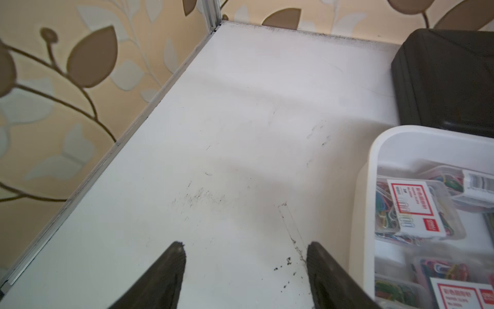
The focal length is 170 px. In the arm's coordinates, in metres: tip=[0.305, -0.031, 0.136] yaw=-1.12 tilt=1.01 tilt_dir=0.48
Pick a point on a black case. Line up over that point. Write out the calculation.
Black case: at (443, 62)
Spot straight below the gripper: (251, 258)
Offset right in the picture ≈ 0.265 m
Offset up in the picture ≈ 0.213 m
Picture right, in the arm's axes = (cos(yaw), sin(yaw)) = (cos(-1.12), sin(-1.12)) = (0.436, -0.900)
Picture up, in the arm's axes = (-sin(yaw), cos(yaw)) = (0.900, 0.436)
Move = offset right * picture right + offset up * picture up = 0.265 * (0.436, -0.900) + 0.213 * (0.900, 0.436) = (0.307, -0.146) m
New position = tip + move = (0.305, -0.031) + (0.307, -0.146) = (0.612, -0.177) m
Distance to move = sqrt(0.307^2 + (-0.146)^2) = 0.340 m
Lined up before moving (within 0.02 m)? 0.340 >= 0.02, so no
